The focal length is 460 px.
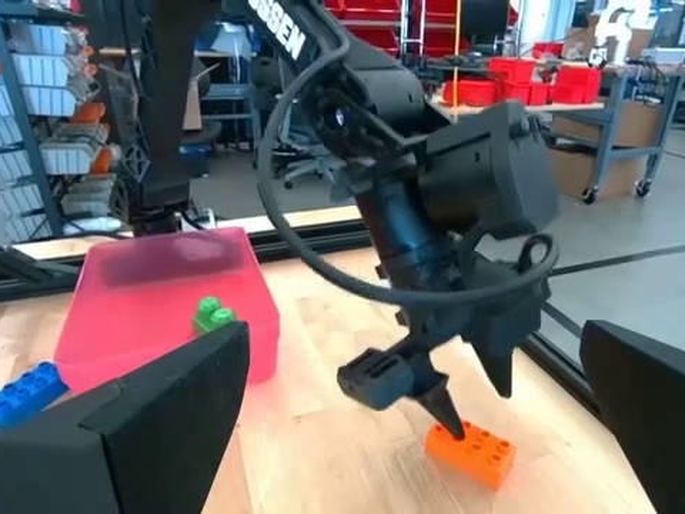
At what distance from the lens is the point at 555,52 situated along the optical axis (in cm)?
324.5

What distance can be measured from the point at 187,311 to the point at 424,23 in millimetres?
3848

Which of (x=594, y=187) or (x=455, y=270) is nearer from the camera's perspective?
(x=455, y=270)

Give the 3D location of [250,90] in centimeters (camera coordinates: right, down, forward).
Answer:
(-71.4, -129.9, 366.8)

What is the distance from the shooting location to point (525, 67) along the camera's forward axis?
2.573m

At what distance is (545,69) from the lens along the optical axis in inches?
107.85

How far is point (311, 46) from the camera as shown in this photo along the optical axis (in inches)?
12.34

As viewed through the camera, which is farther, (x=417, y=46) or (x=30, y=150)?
(x=417, y=46)

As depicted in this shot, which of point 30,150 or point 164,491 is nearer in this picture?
point 164,491

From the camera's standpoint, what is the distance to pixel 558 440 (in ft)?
1.222

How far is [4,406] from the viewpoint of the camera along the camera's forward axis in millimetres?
391

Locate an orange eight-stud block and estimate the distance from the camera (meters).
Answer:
[473,446], 0.345 meters

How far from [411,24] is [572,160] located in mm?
1730

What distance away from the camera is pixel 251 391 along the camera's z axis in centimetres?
43.3

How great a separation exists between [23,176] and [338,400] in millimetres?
2622

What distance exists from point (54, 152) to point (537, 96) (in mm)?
2647

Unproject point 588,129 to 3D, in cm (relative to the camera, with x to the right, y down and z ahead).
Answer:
(177.1, -91.8, 320.0)

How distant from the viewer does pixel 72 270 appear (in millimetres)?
597
